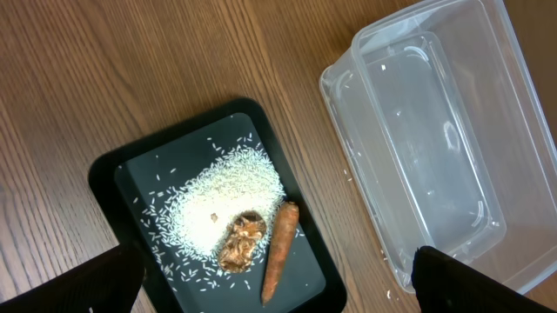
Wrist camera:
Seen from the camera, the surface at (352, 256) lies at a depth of 37 centimeters.
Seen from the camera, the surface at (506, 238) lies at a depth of 41 centimeters.
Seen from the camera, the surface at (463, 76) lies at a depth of 37 centimeters.
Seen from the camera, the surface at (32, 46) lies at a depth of 29 centimeters.
